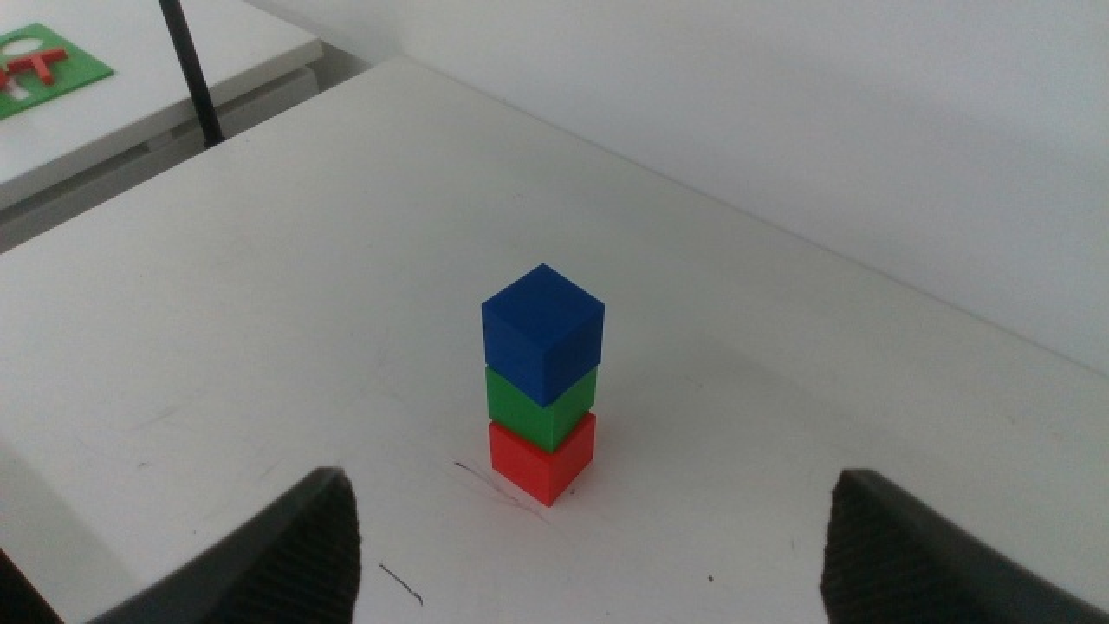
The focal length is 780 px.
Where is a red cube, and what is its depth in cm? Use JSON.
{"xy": [541, 470], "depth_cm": 49.0}
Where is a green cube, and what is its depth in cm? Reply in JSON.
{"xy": [541, 423], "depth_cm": 45.8}
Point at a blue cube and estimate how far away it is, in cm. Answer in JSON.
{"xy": [541, 318], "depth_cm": 42.4}
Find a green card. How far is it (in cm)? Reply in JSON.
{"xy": [75, 71], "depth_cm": 87.2}
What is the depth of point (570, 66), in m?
0.782
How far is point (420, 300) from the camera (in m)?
0.651
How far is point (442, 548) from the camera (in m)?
0.492
